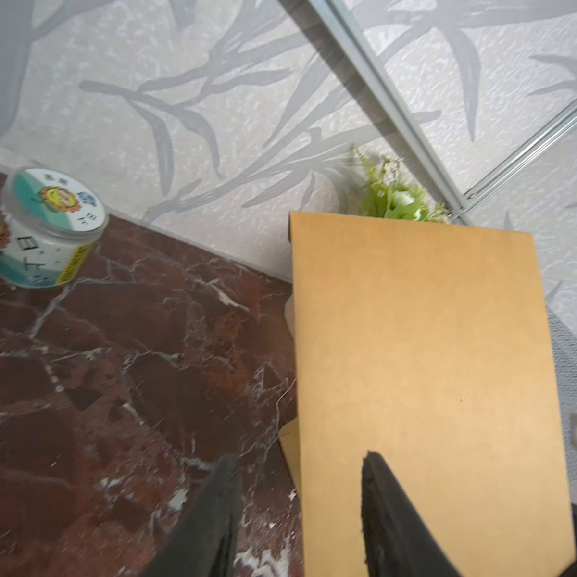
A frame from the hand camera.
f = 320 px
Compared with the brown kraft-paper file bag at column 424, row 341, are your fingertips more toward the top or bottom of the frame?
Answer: Bottom.
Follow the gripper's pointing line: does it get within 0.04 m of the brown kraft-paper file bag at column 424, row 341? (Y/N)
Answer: N.
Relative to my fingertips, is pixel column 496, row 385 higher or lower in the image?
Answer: Higher.
